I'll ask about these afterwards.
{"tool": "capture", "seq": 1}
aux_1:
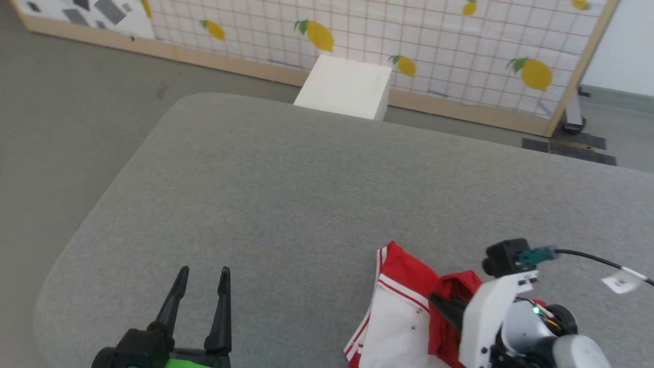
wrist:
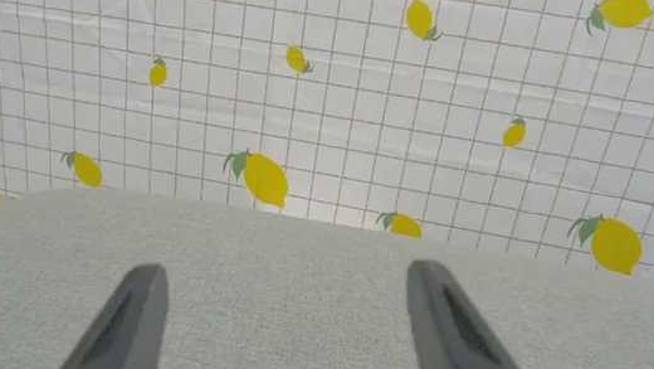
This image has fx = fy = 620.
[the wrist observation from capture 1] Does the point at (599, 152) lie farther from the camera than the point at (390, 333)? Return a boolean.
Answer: true
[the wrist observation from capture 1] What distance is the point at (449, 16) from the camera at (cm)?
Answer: Roughly 95.4 centimeters.
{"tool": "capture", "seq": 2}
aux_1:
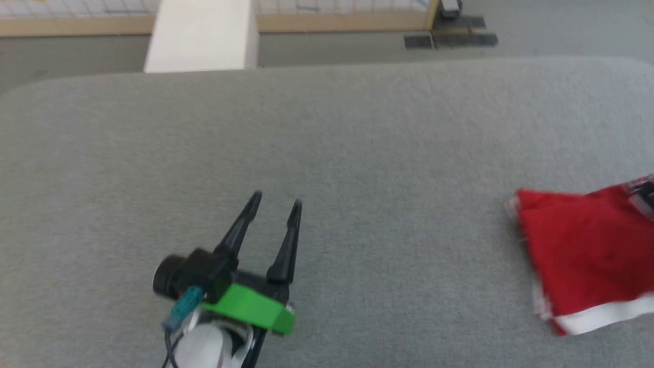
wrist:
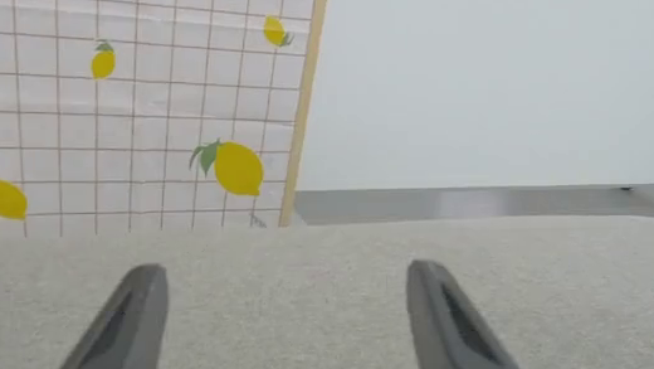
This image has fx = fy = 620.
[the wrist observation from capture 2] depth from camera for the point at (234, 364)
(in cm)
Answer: The depth is 27.9 centimeters.
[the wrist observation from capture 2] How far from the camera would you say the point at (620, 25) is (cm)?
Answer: 137.3 centimeters from the camera.
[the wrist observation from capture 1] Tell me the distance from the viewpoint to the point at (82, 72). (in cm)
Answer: 104.9 centimeters from the camera.
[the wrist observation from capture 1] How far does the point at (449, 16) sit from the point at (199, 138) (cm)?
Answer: About 44.9 centimeters apart.
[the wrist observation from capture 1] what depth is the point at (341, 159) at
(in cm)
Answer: Maybe 104.6 centimeters.
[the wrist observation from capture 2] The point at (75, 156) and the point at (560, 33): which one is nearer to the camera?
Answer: The point at (75, 156) is closest.
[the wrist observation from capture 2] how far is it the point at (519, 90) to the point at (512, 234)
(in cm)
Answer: About 89.8 centimeters.
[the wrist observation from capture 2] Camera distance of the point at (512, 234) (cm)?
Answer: 50.5 centimeters or so.
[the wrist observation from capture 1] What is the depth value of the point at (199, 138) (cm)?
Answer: 106.4 centimeters from the camera.
